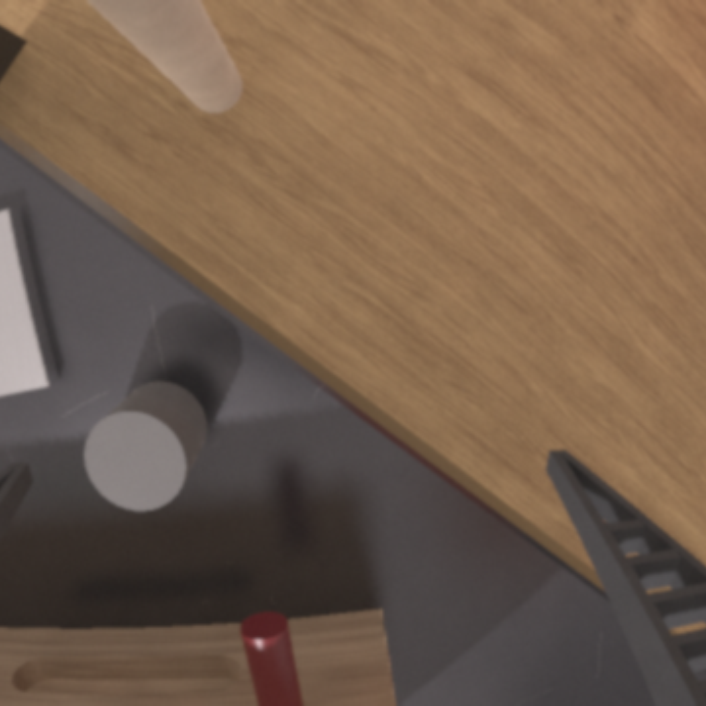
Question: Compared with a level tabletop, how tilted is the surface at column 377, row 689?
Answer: ~90 deg

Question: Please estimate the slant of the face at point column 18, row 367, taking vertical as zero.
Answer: ~90 deg

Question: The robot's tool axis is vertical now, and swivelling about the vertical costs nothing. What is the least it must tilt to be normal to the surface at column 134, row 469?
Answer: ~0 deg

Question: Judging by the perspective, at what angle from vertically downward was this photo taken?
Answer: ~12 deg

